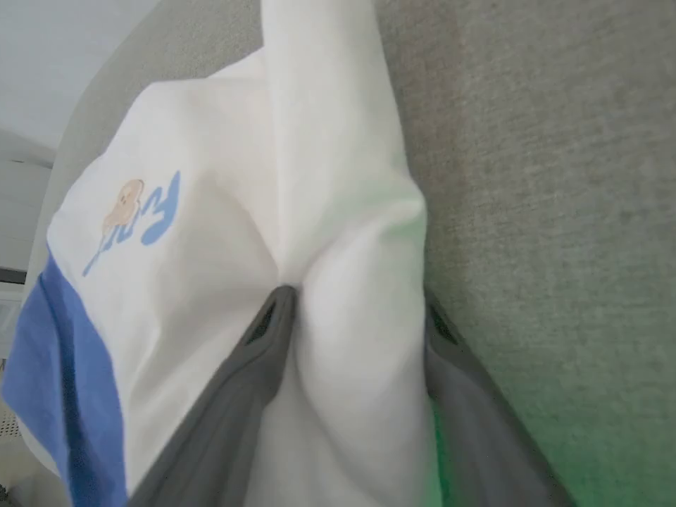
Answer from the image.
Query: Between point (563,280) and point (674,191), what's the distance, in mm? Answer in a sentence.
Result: The distance is about 27 mm.
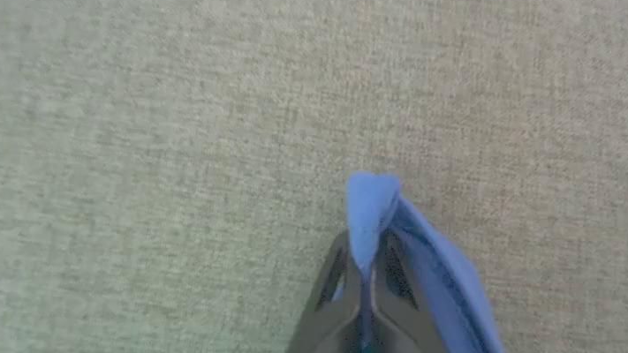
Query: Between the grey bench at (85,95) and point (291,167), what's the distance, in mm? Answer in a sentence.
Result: The distance is about 64 mm.
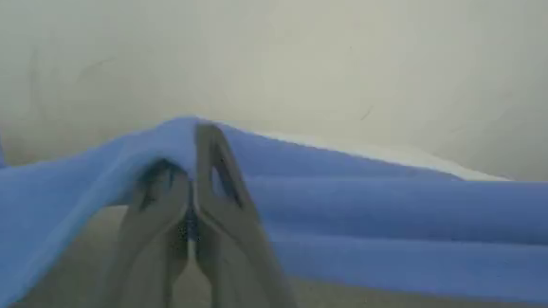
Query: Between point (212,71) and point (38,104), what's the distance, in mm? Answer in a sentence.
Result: The distance is about 129 mm.
